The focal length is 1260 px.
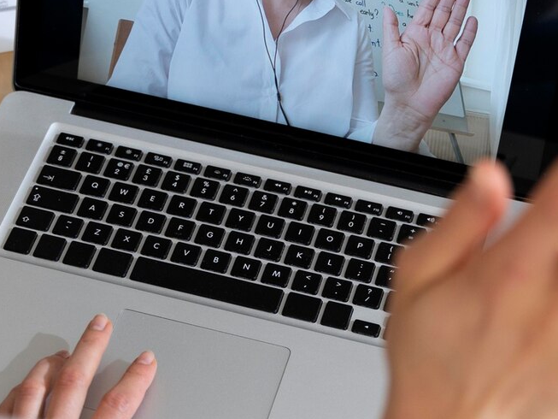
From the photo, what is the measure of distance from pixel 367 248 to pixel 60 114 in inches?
11.6

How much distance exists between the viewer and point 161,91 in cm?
107

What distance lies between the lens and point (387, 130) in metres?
1.05

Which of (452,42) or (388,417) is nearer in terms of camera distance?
(388,417)

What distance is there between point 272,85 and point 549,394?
522mm

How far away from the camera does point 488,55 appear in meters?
1.01

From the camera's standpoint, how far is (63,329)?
0.97m

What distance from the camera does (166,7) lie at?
103cm

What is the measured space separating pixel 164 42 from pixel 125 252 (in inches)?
7.1

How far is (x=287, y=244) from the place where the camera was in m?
1.03

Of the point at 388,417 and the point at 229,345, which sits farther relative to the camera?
the point at 229,345

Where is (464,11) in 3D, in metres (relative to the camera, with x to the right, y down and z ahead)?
(0.15, -0.16, 1.00)

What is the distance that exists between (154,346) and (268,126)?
22 cm

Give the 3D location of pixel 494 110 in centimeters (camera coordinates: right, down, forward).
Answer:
(17, -8, 102)

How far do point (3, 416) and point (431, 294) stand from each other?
1.47 ft

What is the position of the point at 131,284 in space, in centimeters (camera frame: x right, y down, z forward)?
(-12, 6, 100)

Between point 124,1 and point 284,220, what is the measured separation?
0.74 ft

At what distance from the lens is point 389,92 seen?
103cm

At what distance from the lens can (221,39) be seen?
3.39ft

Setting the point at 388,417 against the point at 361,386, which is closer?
the point at 388,417

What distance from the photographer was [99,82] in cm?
108
